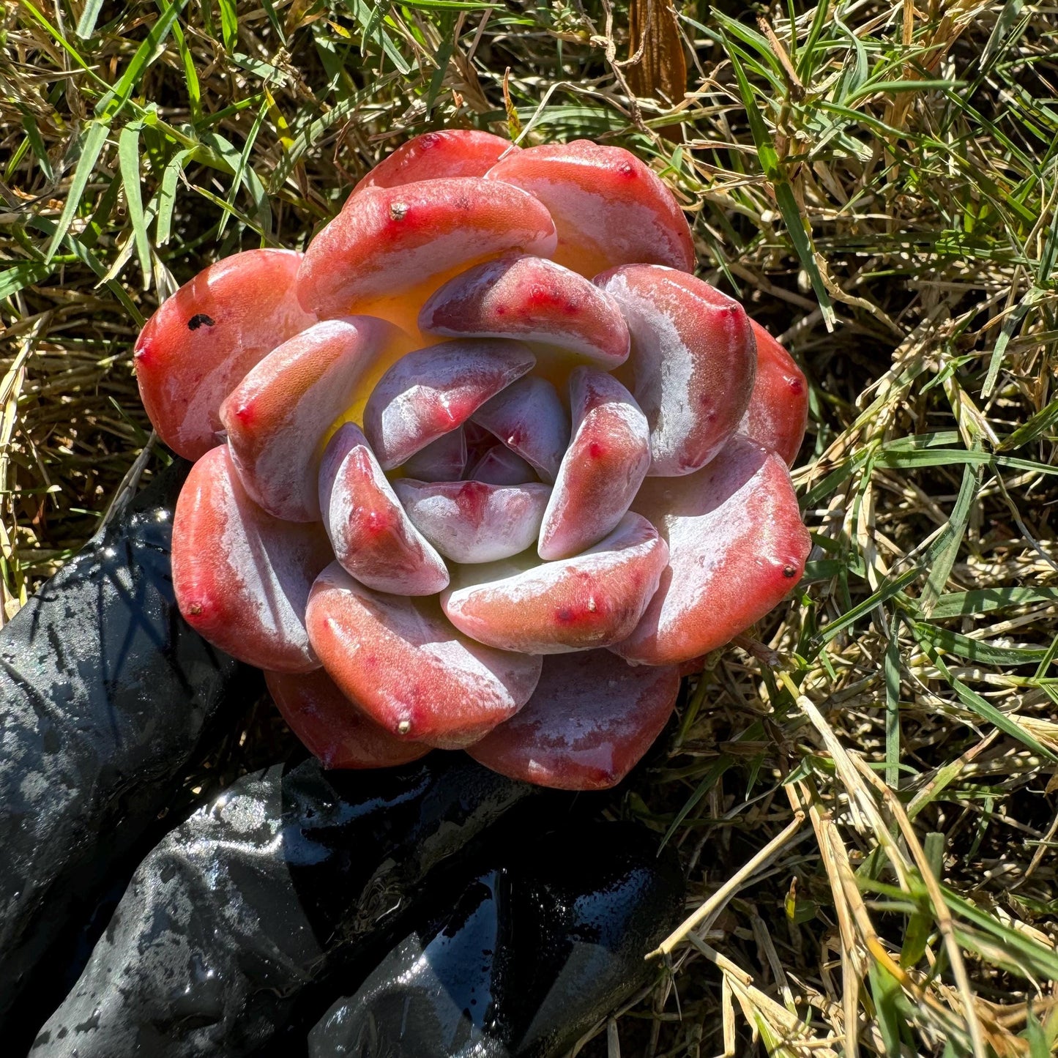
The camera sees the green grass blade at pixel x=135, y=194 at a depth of 189 millimeters.
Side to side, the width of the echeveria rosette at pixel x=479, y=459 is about 67 millimeters.
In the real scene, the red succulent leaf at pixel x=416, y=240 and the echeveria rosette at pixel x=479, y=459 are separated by 27 millimeters, point to point.
